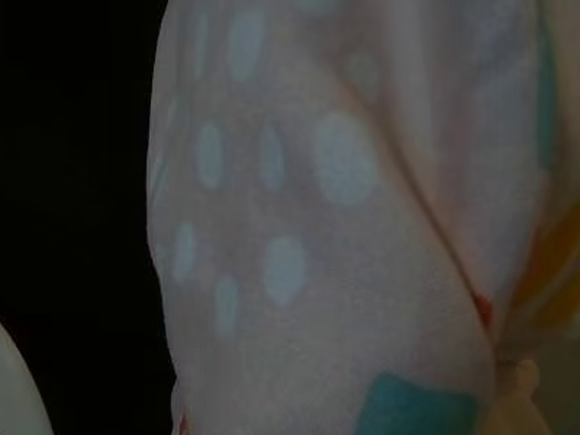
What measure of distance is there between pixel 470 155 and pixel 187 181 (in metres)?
0.044

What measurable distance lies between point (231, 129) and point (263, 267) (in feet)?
0.070

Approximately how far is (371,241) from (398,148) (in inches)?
0.47

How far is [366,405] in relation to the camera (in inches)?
2.34

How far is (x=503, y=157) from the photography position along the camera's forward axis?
2.52 inches

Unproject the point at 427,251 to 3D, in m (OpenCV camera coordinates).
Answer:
(0.014, 0.004, 0.062)

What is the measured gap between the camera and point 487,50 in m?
0.065

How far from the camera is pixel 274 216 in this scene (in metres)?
0.071

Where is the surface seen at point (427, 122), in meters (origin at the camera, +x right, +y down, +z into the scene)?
(0.016, -0.011, 0.067)

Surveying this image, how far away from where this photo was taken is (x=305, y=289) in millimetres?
66

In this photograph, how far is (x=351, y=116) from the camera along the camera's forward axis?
68mm

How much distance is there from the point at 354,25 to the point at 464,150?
21mm

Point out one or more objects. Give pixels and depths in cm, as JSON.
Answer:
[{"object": "cloth", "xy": [329, 329], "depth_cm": 6.3}]

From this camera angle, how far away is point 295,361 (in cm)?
6.4

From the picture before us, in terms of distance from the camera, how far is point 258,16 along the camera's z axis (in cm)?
7.9
